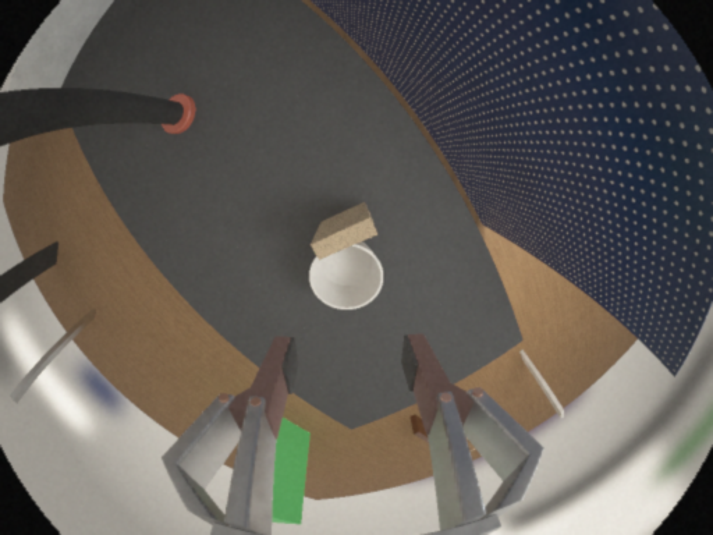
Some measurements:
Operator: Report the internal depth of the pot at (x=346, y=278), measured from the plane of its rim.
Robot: roughly 2.7 inches
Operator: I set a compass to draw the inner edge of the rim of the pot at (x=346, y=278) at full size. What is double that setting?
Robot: roughly 5.0 inches
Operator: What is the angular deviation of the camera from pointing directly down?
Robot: roughly 24°
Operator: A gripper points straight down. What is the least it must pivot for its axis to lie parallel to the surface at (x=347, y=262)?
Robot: roughly 90°
